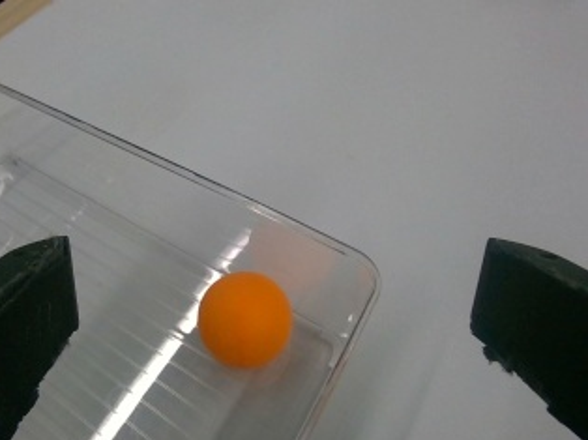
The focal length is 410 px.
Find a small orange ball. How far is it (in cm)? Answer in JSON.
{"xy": [244, 308], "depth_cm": 16.2}
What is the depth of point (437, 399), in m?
0.176
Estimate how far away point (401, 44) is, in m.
0.305
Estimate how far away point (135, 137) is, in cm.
28.2
